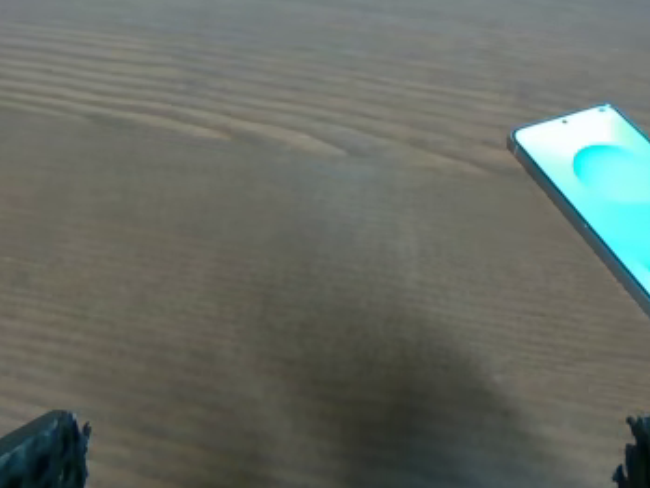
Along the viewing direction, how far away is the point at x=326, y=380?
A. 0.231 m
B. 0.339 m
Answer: A.
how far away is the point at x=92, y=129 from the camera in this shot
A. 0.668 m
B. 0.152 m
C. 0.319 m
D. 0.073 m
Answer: C.
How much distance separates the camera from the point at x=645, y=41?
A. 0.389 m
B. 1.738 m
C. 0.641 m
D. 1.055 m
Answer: A.
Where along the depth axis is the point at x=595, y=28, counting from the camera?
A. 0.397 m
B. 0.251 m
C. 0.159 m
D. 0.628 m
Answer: A.
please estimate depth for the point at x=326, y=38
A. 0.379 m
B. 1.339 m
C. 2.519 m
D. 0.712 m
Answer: A.
